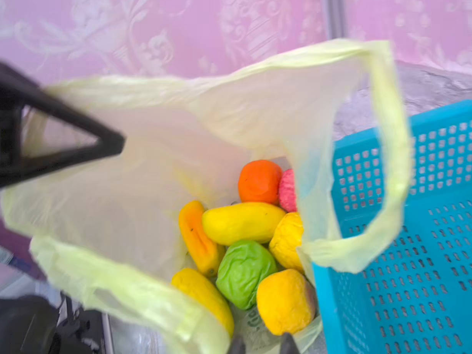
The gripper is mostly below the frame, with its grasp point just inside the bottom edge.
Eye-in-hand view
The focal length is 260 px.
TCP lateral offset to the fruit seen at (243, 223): 19 millimetres left
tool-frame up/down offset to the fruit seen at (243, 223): 97 millimetres down
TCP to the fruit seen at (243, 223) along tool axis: 239 millimetres
